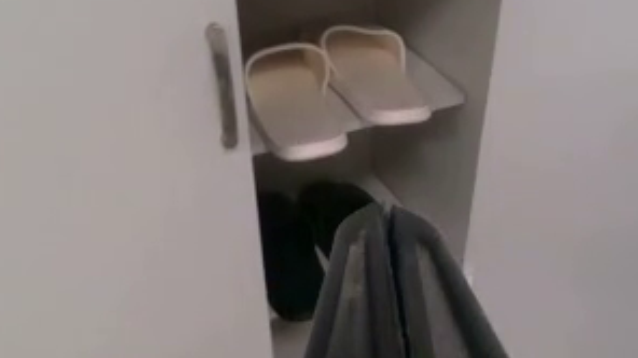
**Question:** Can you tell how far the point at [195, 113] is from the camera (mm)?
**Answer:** 514

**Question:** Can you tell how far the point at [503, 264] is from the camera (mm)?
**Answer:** 736

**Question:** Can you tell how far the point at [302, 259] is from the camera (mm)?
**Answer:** 821

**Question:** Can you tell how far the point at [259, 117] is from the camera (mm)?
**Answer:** 661

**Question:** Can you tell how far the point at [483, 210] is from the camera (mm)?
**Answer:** 708

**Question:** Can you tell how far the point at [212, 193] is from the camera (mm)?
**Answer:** 556

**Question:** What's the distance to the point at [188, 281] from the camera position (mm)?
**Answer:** 596

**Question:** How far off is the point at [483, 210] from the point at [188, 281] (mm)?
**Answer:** 300

